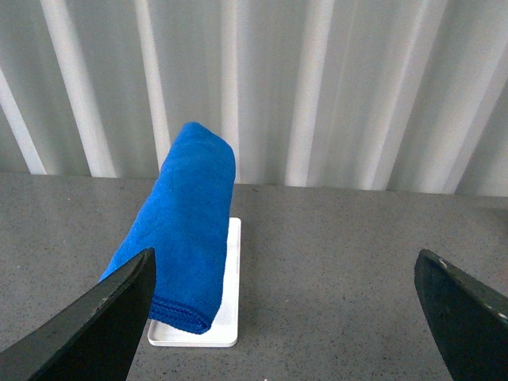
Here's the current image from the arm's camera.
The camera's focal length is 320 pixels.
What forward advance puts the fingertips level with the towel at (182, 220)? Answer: 7 inches
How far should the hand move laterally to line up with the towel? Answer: 3 inches left
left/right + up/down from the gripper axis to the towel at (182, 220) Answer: 3 inches left, 4 inches down
